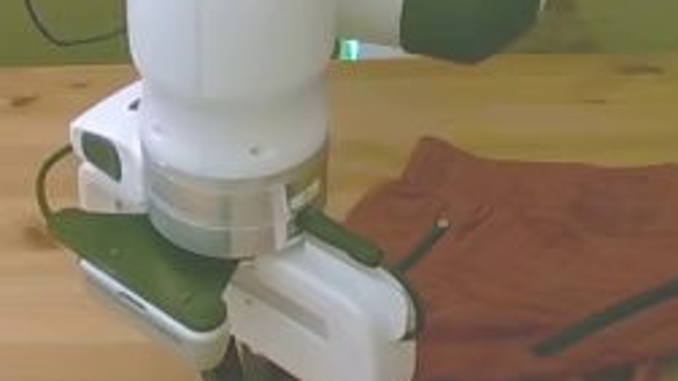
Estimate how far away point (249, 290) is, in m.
0.52
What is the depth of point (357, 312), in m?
0.47
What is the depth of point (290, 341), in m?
0.51
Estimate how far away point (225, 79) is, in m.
0.42
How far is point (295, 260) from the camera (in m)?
0.48
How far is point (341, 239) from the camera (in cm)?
47.3
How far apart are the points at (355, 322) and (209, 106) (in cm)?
11.8
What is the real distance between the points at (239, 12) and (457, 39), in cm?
12.1
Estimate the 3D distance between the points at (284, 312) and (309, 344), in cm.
1.9
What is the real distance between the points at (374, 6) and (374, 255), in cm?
11.1
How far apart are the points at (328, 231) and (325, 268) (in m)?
0.02
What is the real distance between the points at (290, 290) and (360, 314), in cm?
4.0
